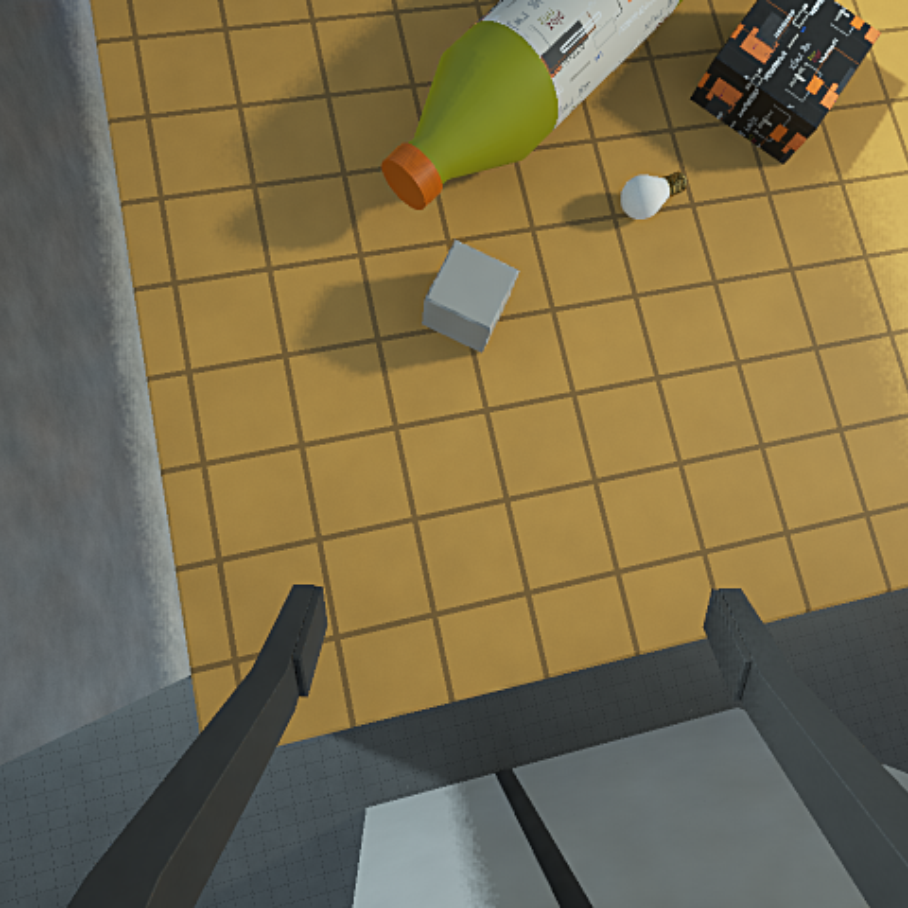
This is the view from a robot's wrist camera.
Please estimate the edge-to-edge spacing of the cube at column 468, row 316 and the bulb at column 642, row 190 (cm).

8.3 centimeters

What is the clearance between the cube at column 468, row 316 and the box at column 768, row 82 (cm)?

17.3 centimeters

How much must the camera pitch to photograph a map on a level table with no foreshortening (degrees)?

11 degrees

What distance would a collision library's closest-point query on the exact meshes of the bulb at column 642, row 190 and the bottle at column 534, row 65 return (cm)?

4.8 centimeters

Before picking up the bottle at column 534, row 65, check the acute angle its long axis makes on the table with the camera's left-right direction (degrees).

48 degrees

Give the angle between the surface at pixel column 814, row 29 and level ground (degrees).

0 degrees

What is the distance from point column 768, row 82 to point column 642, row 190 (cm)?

9.5 centimeters

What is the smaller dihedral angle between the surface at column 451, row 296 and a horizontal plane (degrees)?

1 degree

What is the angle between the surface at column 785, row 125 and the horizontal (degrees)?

90 degrees

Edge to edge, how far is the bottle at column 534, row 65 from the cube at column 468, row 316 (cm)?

2.4 centimeters

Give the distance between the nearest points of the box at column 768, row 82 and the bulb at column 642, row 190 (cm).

5.6 centimeters

